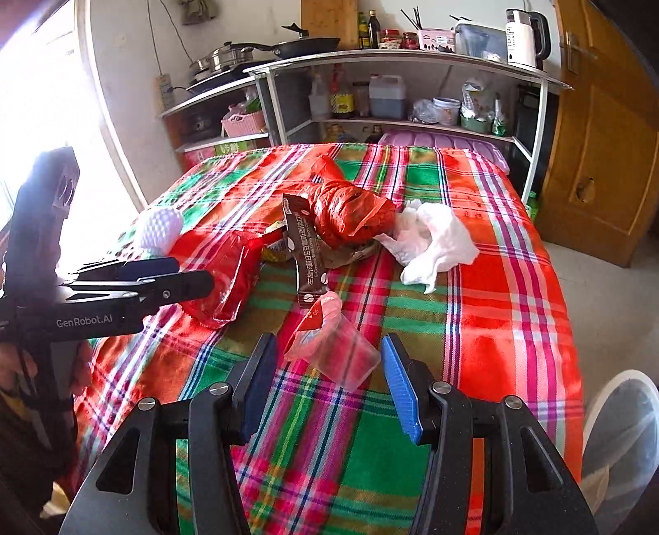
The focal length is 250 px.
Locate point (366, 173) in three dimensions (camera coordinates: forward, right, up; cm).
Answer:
(31.7, 5.2, 13.8)

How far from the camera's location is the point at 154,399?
63mm

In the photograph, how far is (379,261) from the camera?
0.200 meters

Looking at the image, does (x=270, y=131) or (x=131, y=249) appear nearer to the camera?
(x=131, y=249)

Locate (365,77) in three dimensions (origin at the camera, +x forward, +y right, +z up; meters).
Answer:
(0.925, 0.181, 0.948)

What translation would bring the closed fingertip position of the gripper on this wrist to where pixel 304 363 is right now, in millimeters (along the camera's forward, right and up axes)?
(21, -16, -17)

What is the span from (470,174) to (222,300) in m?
0.337

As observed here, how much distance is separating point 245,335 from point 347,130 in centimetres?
126.8

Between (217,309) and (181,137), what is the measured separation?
1499 millimetres

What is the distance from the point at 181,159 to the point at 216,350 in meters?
1.511

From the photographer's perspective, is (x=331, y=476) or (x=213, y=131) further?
(x=213, y=131)

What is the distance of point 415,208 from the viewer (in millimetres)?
185

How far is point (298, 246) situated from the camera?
18.6cm

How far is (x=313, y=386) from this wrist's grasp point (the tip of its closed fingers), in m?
0.032

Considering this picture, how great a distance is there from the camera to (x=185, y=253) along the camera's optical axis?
0.247m

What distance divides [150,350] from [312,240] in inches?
6.40

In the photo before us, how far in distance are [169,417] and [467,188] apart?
1.106ft

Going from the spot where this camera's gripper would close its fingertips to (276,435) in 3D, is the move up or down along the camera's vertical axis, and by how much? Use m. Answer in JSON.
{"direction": "down", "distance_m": 0.053}

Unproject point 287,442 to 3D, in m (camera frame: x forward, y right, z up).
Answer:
(0.116, -0.022, -0.091)

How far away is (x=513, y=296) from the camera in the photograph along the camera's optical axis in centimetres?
15.5

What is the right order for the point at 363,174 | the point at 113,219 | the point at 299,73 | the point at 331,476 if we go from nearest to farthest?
1. the point at 331,476
2. the point at 363,174
3. the point at 299,73
4. the point at 113,219

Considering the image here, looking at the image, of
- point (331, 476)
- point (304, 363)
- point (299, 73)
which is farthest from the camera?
point (299, 73)

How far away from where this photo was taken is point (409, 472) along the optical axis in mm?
96

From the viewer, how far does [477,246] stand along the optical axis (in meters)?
0.195

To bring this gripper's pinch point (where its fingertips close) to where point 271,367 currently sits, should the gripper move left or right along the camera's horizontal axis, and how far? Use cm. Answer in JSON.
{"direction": "left", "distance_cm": 2.5}

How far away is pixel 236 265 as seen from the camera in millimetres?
189

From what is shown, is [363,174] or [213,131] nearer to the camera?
[363,174]
